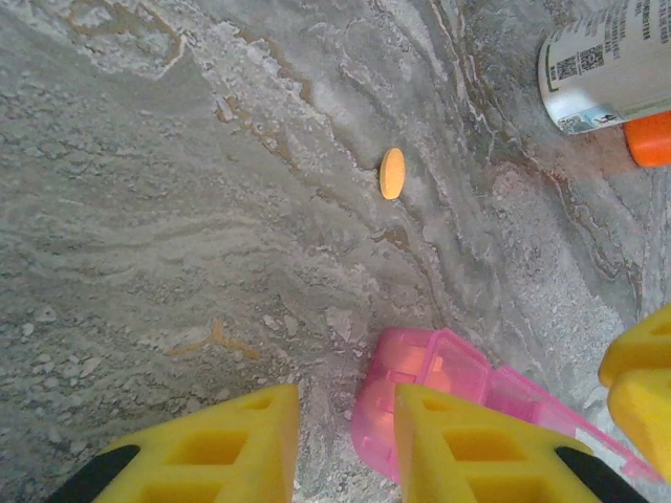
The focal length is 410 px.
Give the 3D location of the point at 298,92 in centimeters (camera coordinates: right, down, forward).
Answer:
(-1.2, -4.3, 11.2)

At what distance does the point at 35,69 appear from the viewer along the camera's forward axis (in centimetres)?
7.6

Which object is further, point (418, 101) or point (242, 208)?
point (418, 101)

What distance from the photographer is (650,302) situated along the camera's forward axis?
267mm

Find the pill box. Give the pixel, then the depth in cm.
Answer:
(430, 367), 10.5 cm

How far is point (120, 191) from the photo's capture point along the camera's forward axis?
8.4cm

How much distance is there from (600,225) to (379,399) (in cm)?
18.7

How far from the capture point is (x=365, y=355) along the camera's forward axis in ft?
0.395

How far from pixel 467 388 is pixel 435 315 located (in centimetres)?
2.9

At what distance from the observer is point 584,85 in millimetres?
177

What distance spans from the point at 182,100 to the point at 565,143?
0.619 ft

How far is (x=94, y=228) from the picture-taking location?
8.1 cm

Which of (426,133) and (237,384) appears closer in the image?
(237,384)

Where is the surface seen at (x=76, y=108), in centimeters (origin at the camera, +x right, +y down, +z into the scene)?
(-5.2, -2.8, 8.0)

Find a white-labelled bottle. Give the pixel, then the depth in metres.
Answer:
(603, 63), 0.169 metres

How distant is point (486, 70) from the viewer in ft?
0.548

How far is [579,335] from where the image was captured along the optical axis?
20.3 centimetres

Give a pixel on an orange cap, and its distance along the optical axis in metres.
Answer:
(650,139), 0.246 metres

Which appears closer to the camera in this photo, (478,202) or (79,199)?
(79,199)

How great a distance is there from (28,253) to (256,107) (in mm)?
59
